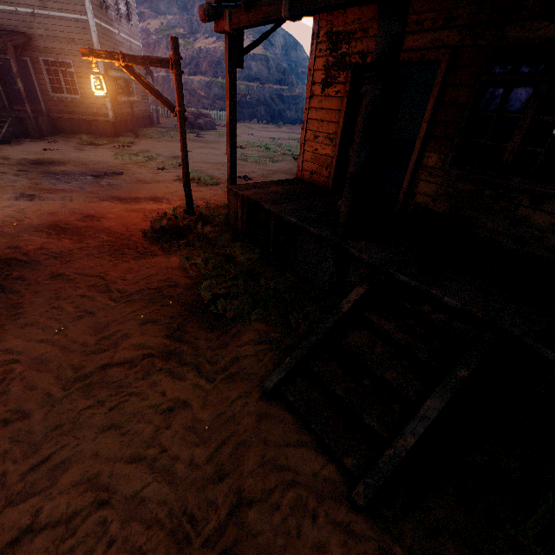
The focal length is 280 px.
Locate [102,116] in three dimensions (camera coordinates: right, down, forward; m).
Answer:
(-9.31, -8.57, 14.79)

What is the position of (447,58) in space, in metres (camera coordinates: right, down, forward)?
(2.30, -2.97, 3.77)

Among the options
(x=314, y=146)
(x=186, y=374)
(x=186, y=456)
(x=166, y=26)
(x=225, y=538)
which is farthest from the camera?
(x=166, y=26)

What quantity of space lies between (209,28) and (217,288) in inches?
1872

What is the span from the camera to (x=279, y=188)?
583 centimetres

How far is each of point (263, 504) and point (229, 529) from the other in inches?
10.9

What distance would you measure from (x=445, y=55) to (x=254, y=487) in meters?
5.51

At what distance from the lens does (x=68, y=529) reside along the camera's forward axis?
190 cm

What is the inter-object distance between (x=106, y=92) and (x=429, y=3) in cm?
548

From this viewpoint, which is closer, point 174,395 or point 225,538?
point 225,538

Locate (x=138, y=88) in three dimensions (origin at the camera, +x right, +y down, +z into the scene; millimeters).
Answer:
(-9436, -12787, 18812)

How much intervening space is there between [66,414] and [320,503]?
235 centimetres

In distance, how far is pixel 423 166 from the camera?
177 inches

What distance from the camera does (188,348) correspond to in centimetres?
329

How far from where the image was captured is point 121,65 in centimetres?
512

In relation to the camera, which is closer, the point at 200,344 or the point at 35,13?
the point at 200,344

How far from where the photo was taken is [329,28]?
514 centimetres

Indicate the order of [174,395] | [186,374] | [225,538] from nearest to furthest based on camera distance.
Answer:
[225,538]
[174,395]
[186,374]

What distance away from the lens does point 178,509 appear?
6.61 ft

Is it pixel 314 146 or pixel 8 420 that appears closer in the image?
pixel 8 420

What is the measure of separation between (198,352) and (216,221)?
135 inches

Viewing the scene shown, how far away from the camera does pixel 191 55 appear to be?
107 ft

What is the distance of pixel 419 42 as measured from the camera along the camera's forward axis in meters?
4.07
